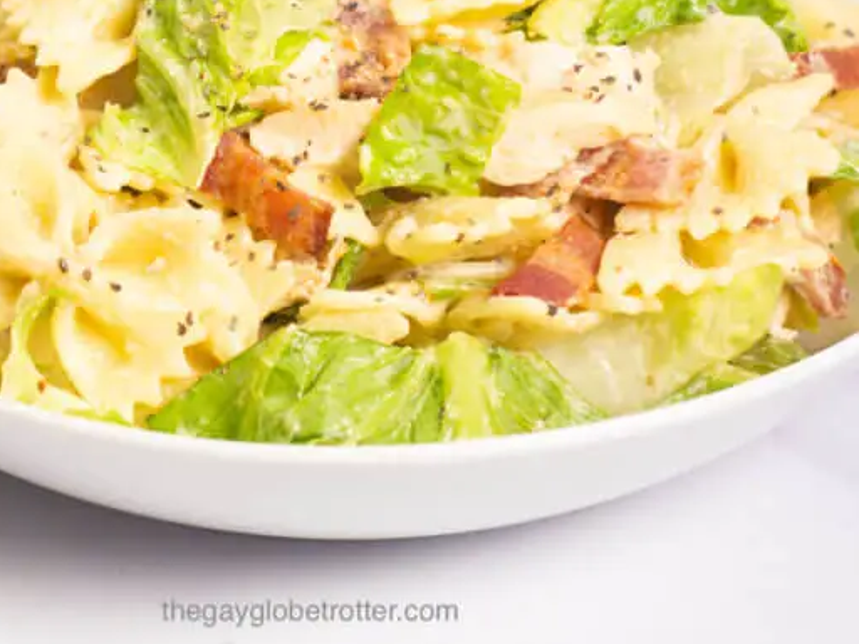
Estimate the physical length of the chopped lettuce @ (371,393) from the picture. In inches, please. -> Around 2.9 inches
